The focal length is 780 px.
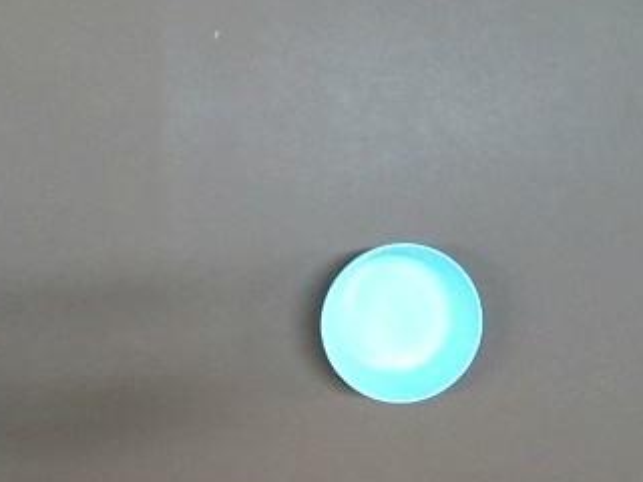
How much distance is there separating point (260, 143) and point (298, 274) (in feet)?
0.348

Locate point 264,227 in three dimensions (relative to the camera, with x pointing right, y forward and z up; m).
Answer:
(-0.045, 0.610, 0.010)

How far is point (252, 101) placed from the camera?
0.601 metres

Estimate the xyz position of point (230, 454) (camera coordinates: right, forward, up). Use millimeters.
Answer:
(-75, 623, -175)

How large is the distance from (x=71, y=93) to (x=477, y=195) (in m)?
0.324

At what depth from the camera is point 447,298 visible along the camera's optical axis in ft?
2.000

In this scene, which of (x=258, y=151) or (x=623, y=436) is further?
(x=623, y=436)

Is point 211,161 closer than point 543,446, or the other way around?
point 211,161

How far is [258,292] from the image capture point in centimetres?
61.4

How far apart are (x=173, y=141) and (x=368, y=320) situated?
0.676ft

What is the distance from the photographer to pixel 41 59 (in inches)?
23.08

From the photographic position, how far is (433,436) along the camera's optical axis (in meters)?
0.634

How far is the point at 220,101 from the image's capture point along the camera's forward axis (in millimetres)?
599

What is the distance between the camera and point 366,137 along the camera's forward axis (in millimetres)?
610

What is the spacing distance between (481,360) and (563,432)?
0.093 m

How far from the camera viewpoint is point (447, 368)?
608 mm

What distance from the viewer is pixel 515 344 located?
0.632 m

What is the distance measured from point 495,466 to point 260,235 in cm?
27.1

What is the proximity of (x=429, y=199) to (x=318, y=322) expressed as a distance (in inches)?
5.10

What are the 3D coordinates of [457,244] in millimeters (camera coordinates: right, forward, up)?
(106, 622, -3)
